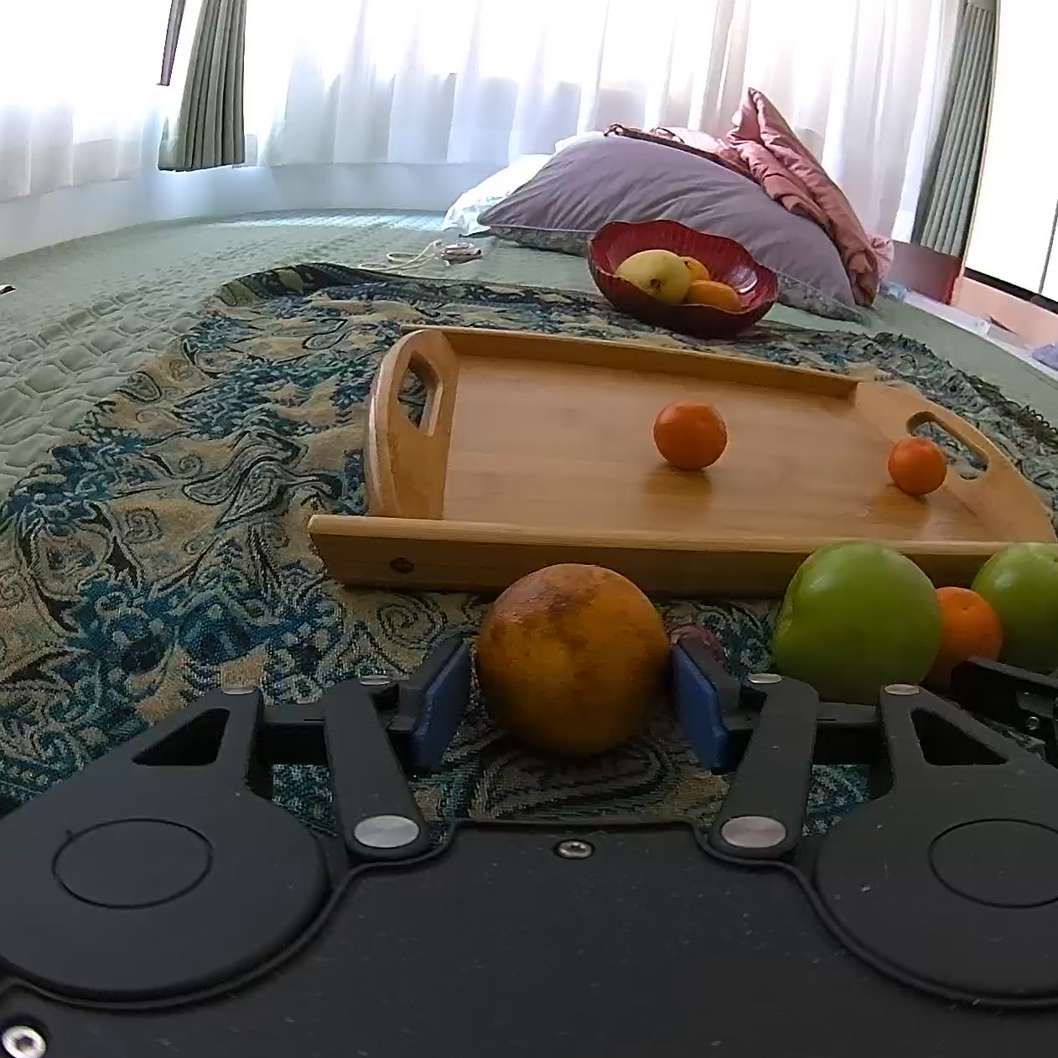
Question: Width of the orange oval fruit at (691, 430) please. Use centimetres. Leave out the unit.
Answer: 3.6

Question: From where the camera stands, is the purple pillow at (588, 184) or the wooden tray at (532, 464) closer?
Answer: wooden tray

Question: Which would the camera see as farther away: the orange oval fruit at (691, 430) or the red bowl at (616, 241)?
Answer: red bowl

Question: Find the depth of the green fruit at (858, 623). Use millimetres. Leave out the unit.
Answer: 167

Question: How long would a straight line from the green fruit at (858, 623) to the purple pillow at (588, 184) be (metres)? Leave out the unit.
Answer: 1.030

